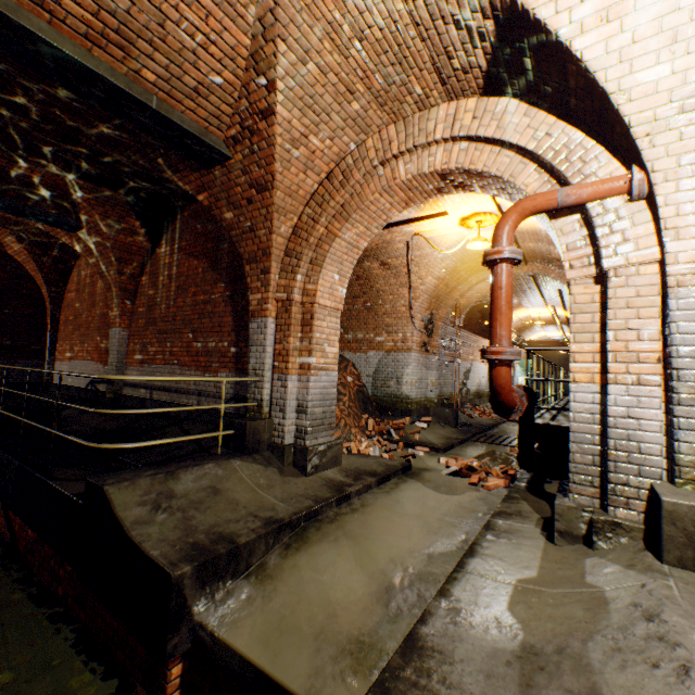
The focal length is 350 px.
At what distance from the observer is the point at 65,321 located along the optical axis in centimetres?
1067

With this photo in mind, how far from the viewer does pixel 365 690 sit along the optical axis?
83.8 inches

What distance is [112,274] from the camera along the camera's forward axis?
805cm

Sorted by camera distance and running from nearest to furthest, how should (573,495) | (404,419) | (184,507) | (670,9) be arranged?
(670,9)
(573,495)
(184,507)
(404,419)

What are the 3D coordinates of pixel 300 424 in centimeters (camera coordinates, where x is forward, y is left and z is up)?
(515, 70, -113)

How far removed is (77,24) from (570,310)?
5.24 metres

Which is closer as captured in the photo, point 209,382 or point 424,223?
point 209,382

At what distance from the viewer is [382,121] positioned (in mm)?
4504

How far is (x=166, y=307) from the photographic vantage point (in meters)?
7.43

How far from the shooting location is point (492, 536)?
11.2 feet

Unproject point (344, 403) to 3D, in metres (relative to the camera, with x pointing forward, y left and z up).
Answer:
(8.88, 0.07, -1.43)

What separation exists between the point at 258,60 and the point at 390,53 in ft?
4.45

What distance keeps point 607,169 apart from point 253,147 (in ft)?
12.9

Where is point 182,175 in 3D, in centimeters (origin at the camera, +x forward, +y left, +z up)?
(530, 251, 263)

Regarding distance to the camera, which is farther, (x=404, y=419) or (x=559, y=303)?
(x=559, y=303)

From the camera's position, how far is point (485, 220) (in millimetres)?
6785

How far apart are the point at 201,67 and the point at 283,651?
5292 mm

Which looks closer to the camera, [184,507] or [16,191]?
[184,507]

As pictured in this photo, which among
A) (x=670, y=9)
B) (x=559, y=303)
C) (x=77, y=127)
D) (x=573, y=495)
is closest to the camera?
(x=670, y=9)

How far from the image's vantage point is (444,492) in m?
5.06

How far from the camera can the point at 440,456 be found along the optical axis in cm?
727

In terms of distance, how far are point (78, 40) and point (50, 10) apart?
0.84ft

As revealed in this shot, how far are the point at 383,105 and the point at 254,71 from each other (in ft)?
5.09
